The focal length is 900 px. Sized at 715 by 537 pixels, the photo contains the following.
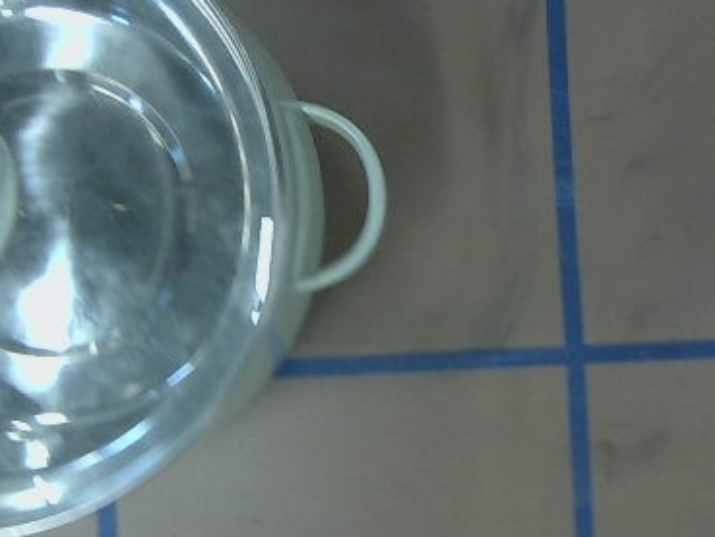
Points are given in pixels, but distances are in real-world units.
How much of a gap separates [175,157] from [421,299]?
14.5cm

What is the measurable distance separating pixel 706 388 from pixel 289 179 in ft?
0.827

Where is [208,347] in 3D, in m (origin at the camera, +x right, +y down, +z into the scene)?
(-0.057, 0.030, 0.349)

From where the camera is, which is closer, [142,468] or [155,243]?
[142,468]

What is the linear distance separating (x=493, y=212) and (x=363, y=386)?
0.112 meters

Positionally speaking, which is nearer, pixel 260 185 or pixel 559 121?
pixel 260 185

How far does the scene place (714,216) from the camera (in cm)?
45.1

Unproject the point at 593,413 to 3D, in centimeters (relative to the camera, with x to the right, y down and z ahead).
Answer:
(12.1, 7.5, 45.8)

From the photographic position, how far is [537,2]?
1.483 feet

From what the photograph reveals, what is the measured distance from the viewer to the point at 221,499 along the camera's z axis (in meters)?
0.470

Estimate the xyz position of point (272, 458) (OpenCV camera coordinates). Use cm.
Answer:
(-4.4, 9.7, 46.8)

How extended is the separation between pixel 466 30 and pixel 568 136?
0.250 ft

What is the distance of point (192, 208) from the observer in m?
0.397

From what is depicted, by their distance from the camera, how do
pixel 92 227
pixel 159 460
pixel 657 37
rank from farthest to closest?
pixel 657 37 → pixel 92 227 → pixel 159 460

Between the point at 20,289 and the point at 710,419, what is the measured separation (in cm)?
33.9

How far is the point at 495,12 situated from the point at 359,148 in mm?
154

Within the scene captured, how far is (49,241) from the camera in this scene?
39.4 cm

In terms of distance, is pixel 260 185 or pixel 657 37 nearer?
pixel 260 185

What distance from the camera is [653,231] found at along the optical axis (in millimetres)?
453

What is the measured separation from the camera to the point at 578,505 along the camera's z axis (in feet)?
1.510

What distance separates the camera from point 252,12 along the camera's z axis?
460mm

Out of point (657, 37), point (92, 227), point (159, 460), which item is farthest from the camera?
point (657, 37)

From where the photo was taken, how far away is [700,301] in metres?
0.453
